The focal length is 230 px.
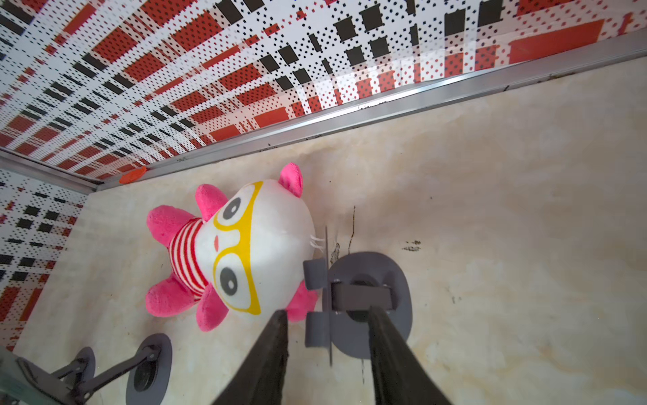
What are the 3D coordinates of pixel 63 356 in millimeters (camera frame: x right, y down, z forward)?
(-452, 253, 386)

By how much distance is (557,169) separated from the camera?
0.582ft

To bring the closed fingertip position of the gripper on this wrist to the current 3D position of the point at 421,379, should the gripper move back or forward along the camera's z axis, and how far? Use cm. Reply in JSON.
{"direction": "back", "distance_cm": 3.4}

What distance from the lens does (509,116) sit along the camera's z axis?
207 mm

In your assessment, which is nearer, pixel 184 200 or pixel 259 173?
pixel 259 173

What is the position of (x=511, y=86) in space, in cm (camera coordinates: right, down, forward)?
(18.5, -10.5, 22.8)

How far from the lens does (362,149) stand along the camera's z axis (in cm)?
26.5

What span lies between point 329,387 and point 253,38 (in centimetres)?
35.1

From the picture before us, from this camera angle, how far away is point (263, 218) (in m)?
0.188

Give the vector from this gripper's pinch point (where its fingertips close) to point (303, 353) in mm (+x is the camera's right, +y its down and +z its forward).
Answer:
(-22, 86, 119)

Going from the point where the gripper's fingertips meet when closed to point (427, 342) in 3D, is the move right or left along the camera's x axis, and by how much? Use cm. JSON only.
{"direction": "right", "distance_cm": 7.8}

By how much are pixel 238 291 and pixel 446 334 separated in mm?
165

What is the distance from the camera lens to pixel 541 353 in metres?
0.146

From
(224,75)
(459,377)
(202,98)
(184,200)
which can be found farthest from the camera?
(184,200)

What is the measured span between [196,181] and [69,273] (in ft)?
1.251

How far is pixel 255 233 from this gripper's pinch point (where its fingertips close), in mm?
109

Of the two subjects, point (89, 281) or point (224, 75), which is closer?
point (224, 75)

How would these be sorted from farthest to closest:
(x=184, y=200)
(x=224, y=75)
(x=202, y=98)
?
(x=184, y=200) > (x=202, y=98) > (x=224, y=75)

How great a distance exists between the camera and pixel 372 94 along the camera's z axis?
1.027 ft

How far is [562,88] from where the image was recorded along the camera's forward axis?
19.7 cm

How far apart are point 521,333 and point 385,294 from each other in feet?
0.298

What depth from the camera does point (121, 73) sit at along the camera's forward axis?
328mm

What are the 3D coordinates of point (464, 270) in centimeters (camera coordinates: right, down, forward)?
(10.9, 5.4, 18.1)

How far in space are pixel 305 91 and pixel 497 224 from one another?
0.287m

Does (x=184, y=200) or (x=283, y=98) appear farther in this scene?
(x=184, y=200)

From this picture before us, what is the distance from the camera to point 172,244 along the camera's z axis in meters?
0.248

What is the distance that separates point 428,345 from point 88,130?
671mm
